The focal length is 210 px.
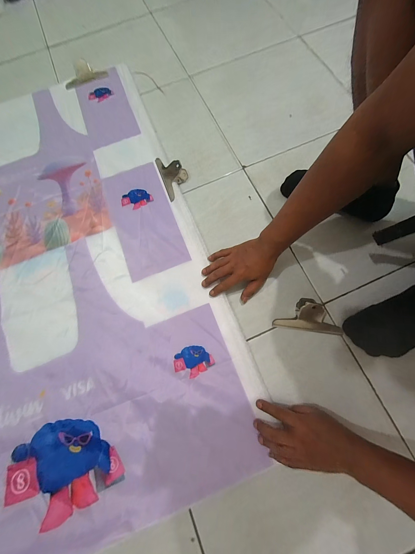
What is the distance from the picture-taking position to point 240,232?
51.1 cm

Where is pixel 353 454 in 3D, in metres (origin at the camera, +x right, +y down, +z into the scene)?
(0.216, 0.260, 0.312)

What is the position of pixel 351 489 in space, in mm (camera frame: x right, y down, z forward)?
(256, 371, 375)

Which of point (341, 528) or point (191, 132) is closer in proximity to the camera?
point (341, 528)

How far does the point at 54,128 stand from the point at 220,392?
0.83 meters

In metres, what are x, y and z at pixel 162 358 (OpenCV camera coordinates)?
(-0.091, 0.167, 0.450)

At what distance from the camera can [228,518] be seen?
0.38 meters

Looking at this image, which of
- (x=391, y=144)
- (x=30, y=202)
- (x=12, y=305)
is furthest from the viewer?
(x=30, y=202)

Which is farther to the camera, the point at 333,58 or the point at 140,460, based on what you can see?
the point at 333,58

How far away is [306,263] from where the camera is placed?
47.7 centimetres

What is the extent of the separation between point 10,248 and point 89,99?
19.49 inches

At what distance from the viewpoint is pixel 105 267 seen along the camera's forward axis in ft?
1.66

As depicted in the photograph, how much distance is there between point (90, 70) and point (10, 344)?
2.626 ft

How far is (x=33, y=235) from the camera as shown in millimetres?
545

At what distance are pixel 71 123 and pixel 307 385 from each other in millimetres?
904

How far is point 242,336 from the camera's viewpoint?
0.45 meters

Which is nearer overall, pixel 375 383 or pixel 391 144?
pixel 391 144

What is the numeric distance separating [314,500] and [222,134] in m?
0.83

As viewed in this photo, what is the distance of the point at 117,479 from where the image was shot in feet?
1.31

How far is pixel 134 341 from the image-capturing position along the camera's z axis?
0.46 meters

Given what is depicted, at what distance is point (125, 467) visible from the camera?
1.326 ft

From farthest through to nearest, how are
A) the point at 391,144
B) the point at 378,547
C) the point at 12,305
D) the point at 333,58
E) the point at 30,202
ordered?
the point at 333,58 > the point at 30,202 > the point at 12,305 > the point at 378,547 > the point at 391,144

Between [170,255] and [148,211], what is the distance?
137 mm
